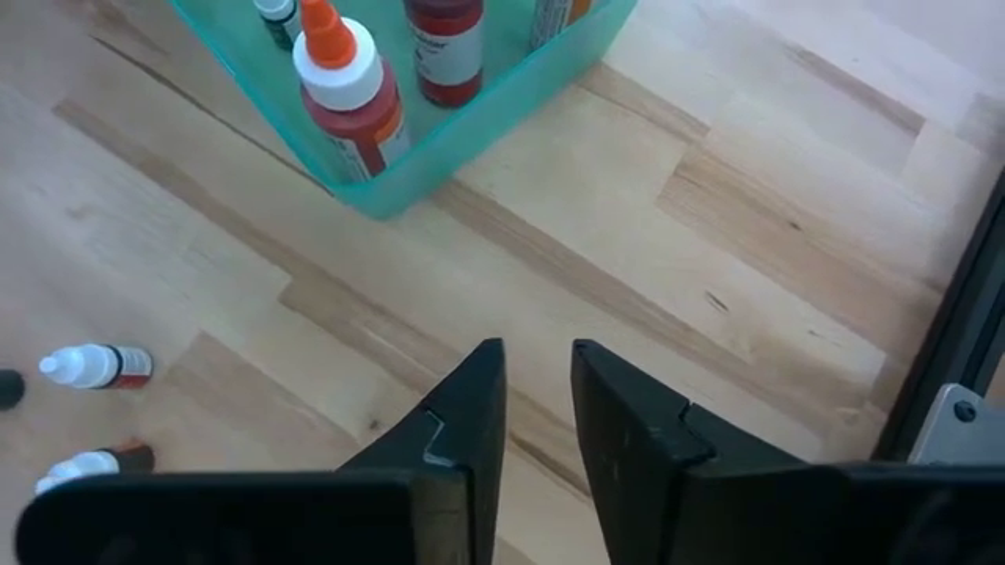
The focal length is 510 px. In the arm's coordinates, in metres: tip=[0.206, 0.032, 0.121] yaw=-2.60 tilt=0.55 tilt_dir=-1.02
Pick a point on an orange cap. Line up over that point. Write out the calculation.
Orange cap: pixel (330, 36)
Going straight down, the gripper lands at: (525, 376)
Offset right in the picture ≈ -0.062 m
Offset up in the picture ≈ 0.099 m
Picture right, in the arm's axes = (cos(yaw), sin(yaw)) = (cos(-2.60), sin(-2.60)) = (-0.857, -0.516)
Picture up, in the arm's axes = (-sin(yaw), cos(yaw)) = (0.516, -0.857)
Move = offset right × picture right + offset up × picture up = -0.062 × (-0.857, -0.516) + 0.099 × (0.516, -0.857) = (0.104, -0.053) m
Goal = tip + move = (0.206, 0.032) + (0.104, -0.053) = (0.310, -0.021) m
Length of the move = √(0.104² + (-0.053)²) = 0.117 m
Lined up already (within 0.02 m)? 0.117 ≥ 0.02, so no
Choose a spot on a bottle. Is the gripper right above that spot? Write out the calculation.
Bottle: pixel (350, 96)
Going straight down, the gripper lands at: (525, 376)
Offset right in the picture ≈ -0.060 m
Offset up in the picture ≈ 0.090 m
Picture right, in the arm's axes = (cos(yaw), sin(yaw)) = (cos(-2.60), sin(-2.60)) = (-0.857, -0.516)
Picture up, in the arm's axes = (-sin(yaw), cos(yaw)) = (0.516, -0.857)
Move = offset right × picture right + offset up × picture up = -0.060 × (-0.857, -0.516) + 0.090 × (0.516, -0.857) = (0.098, -0.046) m
Goal = tip + move = (0.206, 0.032) + (0.098, -0.046) = (0.304, -0.014) m
Length of the move = √(0.098² + (-0.046)²) = 0.108 m
Lined up (within 0.02 m)? 0.108 ≥ 0.02, so no
